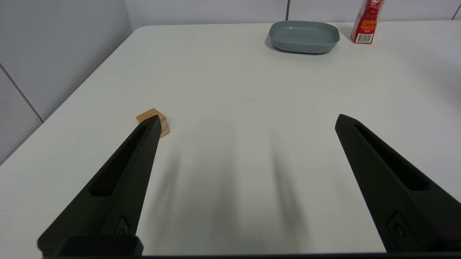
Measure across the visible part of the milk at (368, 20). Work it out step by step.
True size ≈ 3.8 cm
Edges: (356, 17), (376, 23)
Apparent size = √((376 − 356)² + (23 − 17)²) = 21 px
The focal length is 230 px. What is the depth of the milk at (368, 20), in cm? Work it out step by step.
Depth = focal length × true size ÷ apparent size = 230 × 3.8 ÷ 21 = 41.6 cm
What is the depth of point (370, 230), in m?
0.188
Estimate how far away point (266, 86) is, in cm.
35.7
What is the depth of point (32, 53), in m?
0.297
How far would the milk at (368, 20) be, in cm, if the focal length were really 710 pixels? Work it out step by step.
Depth = focal length × true size ÷ apparent size = 710 × 3.8 ÷ 21 = 128.5 cm
